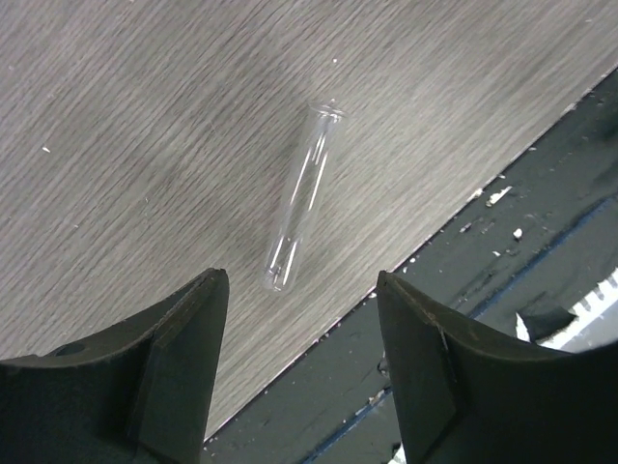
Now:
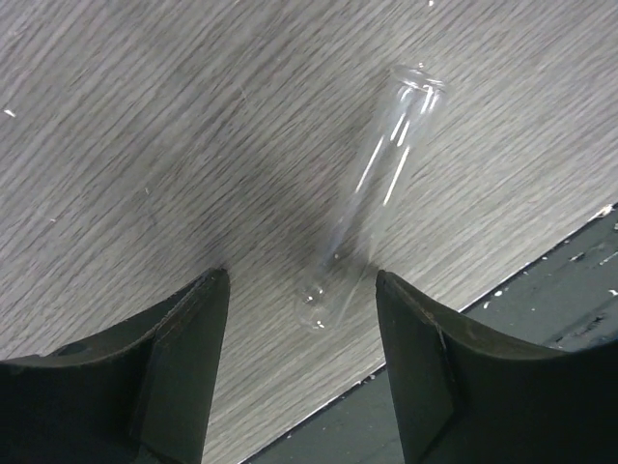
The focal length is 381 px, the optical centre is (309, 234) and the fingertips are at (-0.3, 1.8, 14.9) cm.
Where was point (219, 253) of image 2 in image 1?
[202, 243]
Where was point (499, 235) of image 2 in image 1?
[406, 216]
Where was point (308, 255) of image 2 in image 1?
[268, 240]
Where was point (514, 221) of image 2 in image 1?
[414, 205]
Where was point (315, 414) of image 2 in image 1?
[285, 370]
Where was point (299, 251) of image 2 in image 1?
[261, 237]
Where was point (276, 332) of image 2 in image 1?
[249, 302]
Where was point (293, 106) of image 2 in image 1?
[248, 133]
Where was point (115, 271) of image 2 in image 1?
[123, 262]
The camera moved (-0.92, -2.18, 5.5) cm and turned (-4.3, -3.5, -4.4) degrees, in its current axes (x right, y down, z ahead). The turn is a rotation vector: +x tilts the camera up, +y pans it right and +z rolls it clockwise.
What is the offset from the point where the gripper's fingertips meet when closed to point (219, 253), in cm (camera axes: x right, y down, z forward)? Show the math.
In image 1: (202, 243)
Lens distortion: small
Without the rotation = (202, 243) rotated by (4.3, 3.5, 4.4) degrees = (227, 207)
Shift in y = 207 - 253 = -46 px
Pixels from centre = 207 - 234 = -27 px
Depth = (focal length * move down - pixels from centre * move ahead) / shift = (381 * (-2.18) - (-27) * 5.5) / (-46) = (-830.58 - (-148.5)) / (-46) = -682.08 / (-46) = 14.8 cm
Right of the camera = (x - centre x) * depth / focal length = (219 - 309) * 14.8 / 381 = -3.5 cm
Down from the camera = (y - centre y) * depth / focal length = (253 - 234) * 14.8 / 381 = 0.7 cm
From the fingertips = (right, down, depth) - fingertips = (-3.5, 0.7, 14.8) - (-0.3, 1.8, 14.9) = (-3.2, -1.1, -0.1) cm
If I closed now, would that point be between the fingertips? maybe
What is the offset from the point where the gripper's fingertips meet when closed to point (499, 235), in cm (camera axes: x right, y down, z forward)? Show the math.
In image 1: (406, 216)
Lens distortion: small
Without the rotation = (406, 216) rotated by (4.3, 3.5, 4.4) degrees = (434, 195)
Shift in x = 434 - 499 = -65 px
Pixels from centre = 434 - 309 = 125 px
Depth = (focal length * move right - pixels from centre * move ahead) / shift = (381 * (-0.92) - 125 * 5.5) / (-65) = (-350.52 - 687.5) / (-65) = -1038.02 / (-65) = 16.0 cm
Right of the camera = (x - centre x) * depth / focal length = (499 - 309) * 16.0 / 381 = 8.0 cm
Down from the camera = (y - centre y) * depth / focal length = (235 - 234) * 16.0 / 381 = 0.0 cm
From the fingertips = (right, down, depth) - fingertips = (8.0, 0.0, 16.0) - (-0.3, 1.8, 14.9) = (8.3, -1.8, 1.1) cm
If I closed now, would that point be between the fingertips? no
